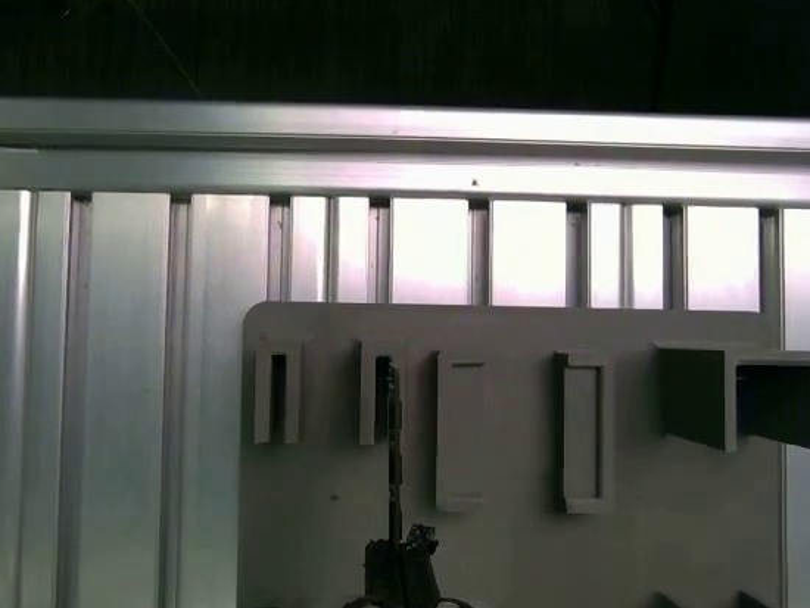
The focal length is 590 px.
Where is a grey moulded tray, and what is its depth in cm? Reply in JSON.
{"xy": [594, 454], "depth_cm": 21.3}
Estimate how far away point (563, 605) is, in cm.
22.0
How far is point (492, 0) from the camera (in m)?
1.02
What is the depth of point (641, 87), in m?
1.02
